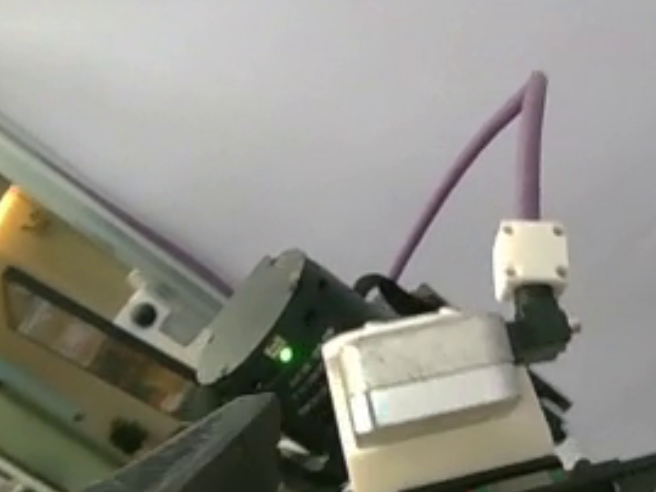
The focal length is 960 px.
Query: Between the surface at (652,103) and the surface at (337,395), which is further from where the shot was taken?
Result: The surface at (652,103).
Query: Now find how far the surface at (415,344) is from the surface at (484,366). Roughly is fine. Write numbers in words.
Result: Seventeen millimetres.
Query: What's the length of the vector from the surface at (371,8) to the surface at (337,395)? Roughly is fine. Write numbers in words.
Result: Five hundred seventy-six millimetres.
